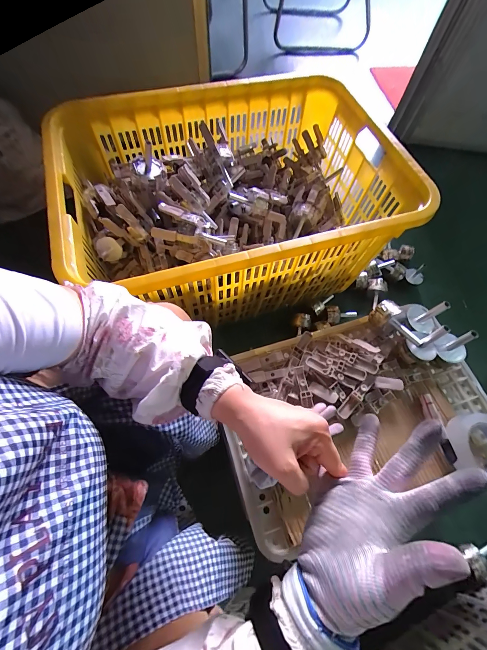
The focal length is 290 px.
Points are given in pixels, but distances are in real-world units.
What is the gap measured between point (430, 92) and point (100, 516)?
5.746 ft

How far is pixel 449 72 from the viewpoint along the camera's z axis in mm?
1140

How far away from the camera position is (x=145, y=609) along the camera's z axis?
0.336 m

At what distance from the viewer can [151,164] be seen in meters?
0.678

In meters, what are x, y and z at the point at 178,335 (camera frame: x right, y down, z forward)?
(-0.075, 0.012, 0.329)

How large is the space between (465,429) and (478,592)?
1.450ft

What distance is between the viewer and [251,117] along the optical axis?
917mm

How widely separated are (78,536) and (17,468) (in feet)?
0.303

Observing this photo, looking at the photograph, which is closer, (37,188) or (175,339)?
(175,339)

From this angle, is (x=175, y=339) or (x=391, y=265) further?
(x=391, y=265)

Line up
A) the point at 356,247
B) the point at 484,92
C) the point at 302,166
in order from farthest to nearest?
the point at 484,92 > the point at 302,166 > the point at 356,247

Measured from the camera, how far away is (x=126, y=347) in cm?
30.8

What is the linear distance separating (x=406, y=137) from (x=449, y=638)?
1.758 metres

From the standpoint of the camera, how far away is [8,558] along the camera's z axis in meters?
0.183

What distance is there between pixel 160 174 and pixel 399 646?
115.0cm

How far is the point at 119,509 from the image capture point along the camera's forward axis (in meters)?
0.337

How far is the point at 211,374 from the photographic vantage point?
0.300 m

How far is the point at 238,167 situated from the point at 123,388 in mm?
769

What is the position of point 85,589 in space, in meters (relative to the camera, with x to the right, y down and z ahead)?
(-0.121, 0.202, 0.219)

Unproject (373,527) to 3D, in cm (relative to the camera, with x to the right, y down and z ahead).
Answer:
(10.9, 16.9, 23.9)

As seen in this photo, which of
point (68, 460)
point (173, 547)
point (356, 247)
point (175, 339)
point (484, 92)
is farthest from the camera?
point (484, 92)

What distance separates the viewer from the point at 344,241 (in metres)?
0.600
